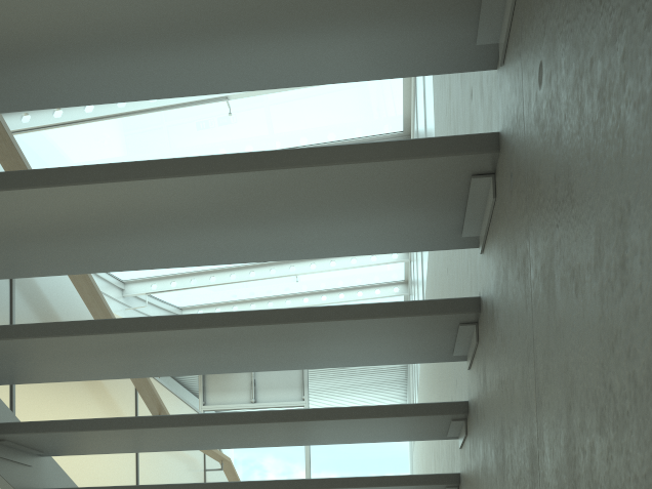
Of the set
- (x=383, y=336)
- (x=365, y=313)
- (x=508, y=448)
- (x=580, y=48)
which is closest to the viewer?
(x=580, y=48)

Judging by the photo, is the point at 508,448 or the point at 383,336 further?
the point at 383,336

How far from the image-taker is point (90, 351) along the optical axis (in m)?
2.37

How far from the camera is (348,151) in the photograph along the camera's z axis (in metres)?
1.79

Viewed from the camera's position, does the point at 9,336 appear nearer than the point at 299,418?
Yes

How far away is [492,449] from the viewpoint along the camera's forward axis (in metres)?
1.89

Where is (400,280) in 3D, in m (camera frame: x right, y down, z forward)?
(1.22, 0.59, 14.81)

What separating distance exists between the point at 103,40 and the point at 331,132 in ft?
26.9

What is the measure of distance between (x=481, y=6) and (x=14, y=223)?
1047 mm

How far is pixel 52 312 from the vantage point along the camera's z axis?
3.46 m

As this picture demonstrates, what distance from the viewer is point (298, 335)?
229 centimetres

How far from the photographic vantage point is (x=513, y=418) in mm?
1549

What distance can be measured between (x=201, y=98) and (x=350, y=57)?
689 cm

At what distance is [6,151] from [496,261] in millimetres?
1797

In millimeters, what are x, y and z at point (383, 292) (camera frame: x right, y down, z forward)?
(958, 791, 14862)

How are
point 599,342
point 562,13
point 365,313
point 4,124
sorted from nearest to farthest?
point 599,342 < point 562,13 < point 365,313 < point 4,124

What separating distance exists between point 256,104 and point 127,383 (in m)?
5.22

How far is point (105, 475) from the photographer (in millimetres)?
3790

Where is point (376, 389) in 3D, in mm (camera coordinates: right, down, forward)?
(941, 2571, 16018)

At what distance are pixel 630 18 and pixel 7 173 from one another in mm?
1354

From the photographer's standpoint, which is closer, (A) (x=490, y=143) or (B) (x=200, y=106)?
(A) (x=490, y=143)

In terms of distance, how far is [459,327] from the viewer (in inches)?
88.4

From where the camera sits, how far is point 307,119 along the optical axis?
9.52 m
